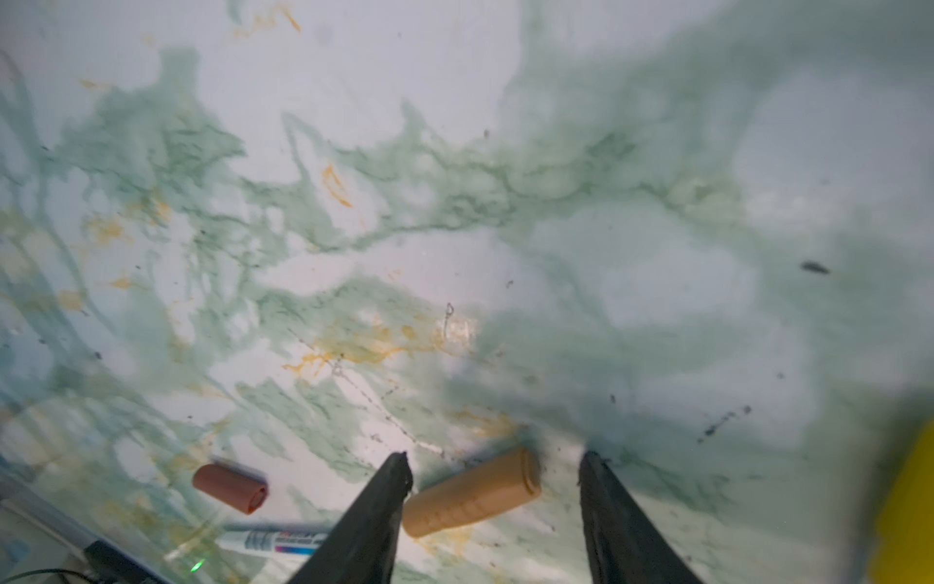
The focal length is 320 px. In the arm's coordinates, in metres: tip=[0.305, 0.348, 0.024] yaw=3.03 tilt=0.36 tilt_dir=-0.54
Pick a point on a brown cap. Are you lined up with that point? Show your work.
Brown cap: pixel (235, 489)
Spot straight below the gripper: (498, 446)
Gap right in the image ≈ -0.134 m
Gap up in the image ≈ -0.062 m
Image right, in the arm's axes = (cos(yaw), sin(yaw)) = (cos(3.03), sin(3.03)) = (-0.994, 0.111)
Image up, in the arm's axes = (-sin(yaw), cos(yaw)) = (-0.111, -0.994)
Move = gap right * image right + gap up * image up = -0.134 * (-0.994, 0.111) + (-0.062) * (-0.111, -0.994) = (0.140, 0.047) m
Goal = tip + move = (0.305, 0.348) + (0.140, 0.047) = (0.445, 0.395) m
Distance to move = sqrt(0.140^2 + 0.047^2) = 0.148 m
Lined up (within 0.02 m)? 0.148 >= 0.02, so no
